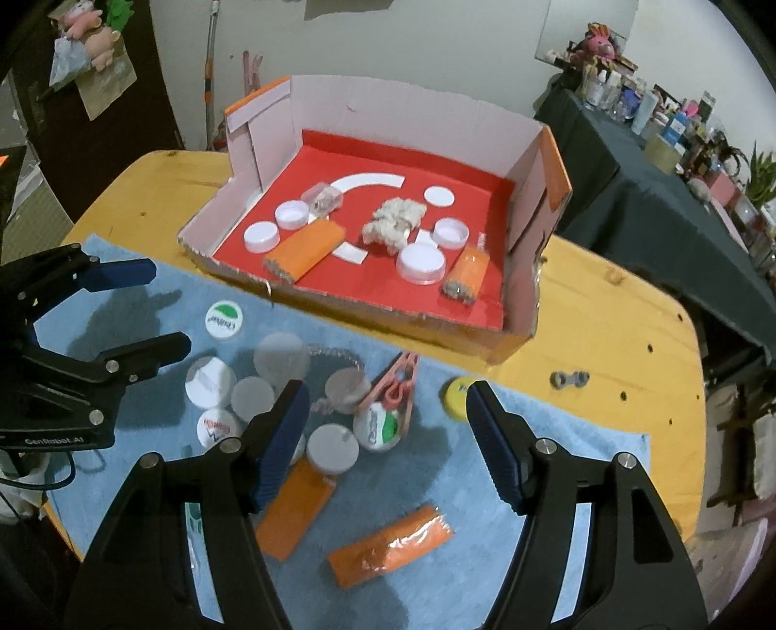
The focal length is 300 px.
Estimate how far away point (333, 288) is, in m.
0.23
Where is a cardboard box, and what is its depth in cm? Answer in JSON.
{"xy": [475, 134], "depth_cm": 24.3}
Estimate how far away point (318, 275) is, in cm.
23.8
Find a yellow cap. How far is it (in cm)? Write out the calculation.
Position in the image: (456, 392)
Edge pixels: (452, 417), (464, 376)
Apparent span = sqrt((464 - 452)^2 + (417 - 376)^2) = 43 px
Actual span: about 2.6 cm
Distance = focal length * actual span / apparent span = 300 * 2.6 / 43 = 18.1 cm
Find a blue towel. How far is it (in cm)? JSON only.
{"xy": [389, 493], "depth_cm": 15.3}
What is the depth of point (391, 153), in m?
0.29
